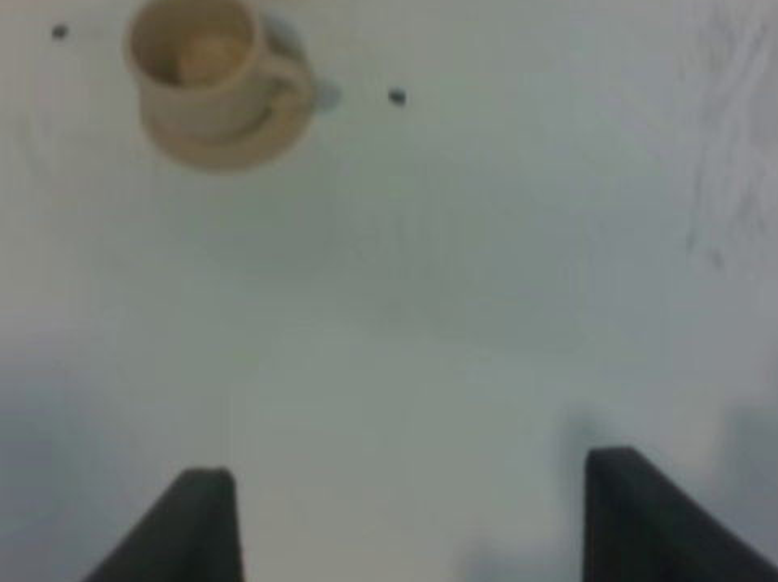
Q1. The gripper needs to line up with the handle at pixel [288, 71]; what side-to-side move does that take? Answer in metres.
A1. 0.032 meters left

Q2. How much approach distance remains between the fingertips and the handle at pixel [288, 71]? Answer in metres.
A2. 0.280 meters

